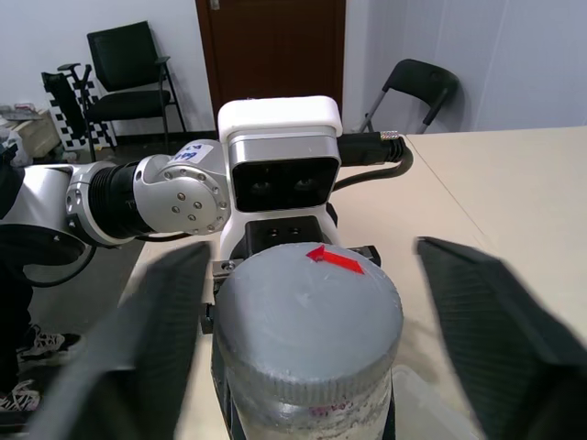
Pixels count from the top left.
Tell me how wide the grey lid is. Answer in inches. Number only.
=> 1.6
